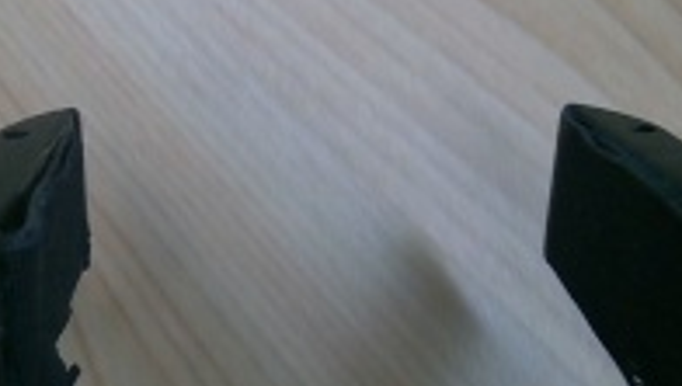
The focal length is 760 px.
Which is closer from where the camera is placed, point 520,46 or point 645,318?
point 645,318

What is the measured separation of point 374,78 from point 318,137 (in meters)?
0.015

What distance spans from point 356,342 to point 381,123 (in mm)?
37

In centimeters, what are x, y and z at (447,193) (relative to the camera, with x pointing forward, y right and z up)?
(13.0, 1.7, 0.0)

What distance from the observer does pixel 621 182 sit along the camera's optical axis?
0.084 metres

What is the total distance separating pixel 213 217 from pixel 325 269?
1.9 cm

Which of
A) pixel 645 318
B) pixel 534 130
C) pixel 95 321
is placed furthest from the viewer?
pixel 534 130

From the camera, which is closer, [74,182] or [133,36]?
[74,182]

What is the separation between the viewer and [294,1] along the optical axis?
133 millimetres

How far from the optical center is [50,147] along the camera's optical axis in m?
0.078

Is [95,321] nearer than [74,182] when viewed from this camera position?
No

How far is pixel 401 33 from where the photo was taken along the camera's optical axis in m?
0.137

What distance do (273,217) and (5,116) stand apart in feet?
0.149

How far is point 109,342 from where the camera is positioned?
0.111 metres

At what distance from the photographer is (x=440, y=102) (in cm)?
13.5

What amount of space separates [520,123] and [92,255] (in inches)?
3.01

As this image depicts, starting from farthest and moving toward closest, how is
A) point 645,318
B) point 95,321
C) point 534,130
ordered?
point 534,130
point 95,321
point 645,318

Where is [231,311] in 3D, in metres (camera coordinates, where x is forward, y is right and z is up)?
(0.116, -0.017, -0.018)

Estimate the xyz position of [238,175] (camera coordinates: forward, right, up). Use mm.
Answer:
(122, -17, 3)

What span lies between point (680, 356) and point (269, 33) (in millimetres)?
81

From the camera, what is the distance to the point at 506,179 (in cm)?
13.4

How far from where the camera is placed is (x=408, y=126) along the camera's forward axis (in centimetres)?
13.2

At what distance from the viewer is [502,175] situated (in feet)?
0.440
